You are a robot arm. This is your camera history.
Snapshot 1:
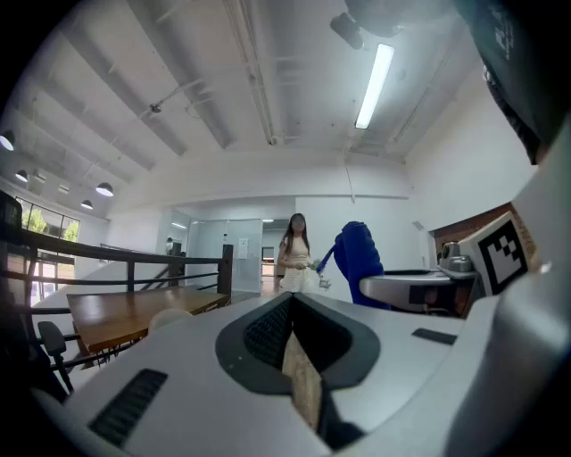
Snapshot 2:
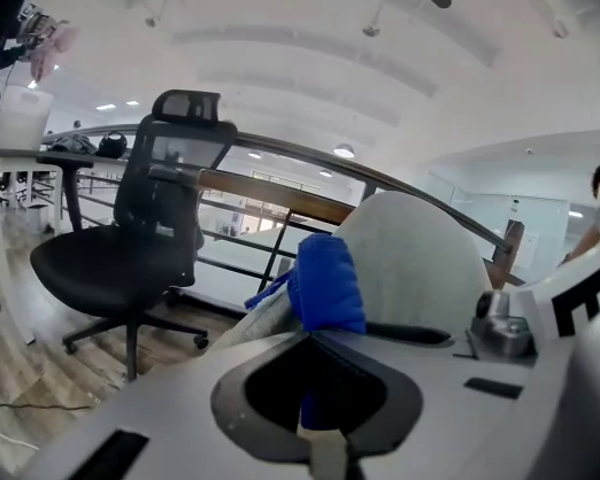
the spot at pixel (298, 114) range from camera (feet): 14.3
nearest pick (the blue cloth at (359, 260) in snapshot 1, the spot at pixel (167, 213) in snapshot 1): blue cloth at (359, 260) in snapshot 1
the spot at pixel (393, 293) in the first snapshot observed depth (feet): 0.3
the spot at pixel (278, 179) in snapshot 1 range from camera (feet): 7.8
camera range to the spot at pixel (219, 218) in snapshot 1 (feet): 14.2
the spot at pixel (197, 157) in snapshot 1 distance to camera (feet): 9.2
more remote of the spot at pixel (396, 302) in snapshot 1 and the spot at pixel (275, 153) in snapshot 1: spot at pixel (275, 153) in snapshot 1
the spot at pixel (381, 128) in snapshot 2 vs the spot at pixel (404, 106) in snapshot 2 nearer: spot at pixel (404, 106) in snapshot 2
